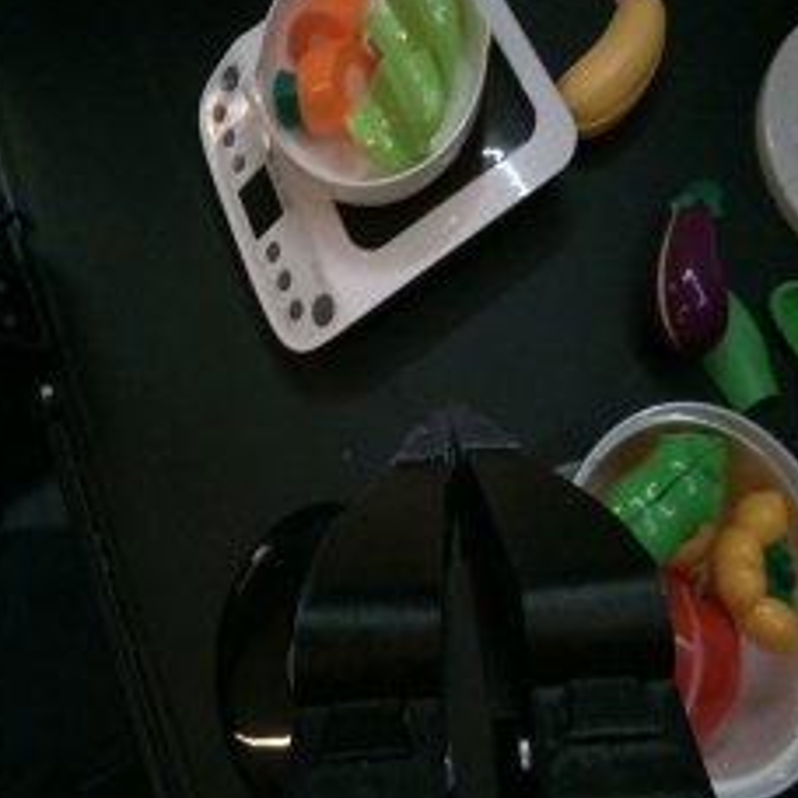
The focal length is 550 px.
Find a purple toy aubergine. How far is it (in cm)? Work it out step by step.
Location: (687, 274)
Edge pixels: (656, 276), (722, 276)
Span in the image = 722 - 656 = 66 px
Physical span ≈ 3.3 cm
Distance from the camera = focal length × physical span / span in the image = 550 × 3.3 / 66 = 27.5 cm
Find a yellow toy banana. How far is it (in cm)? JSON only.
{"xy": [614, 54], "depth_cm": 32.8}
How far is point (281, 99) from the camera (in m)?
0.320
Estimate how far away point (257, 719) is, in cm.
28.7
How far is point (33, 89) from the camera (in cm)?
40.7
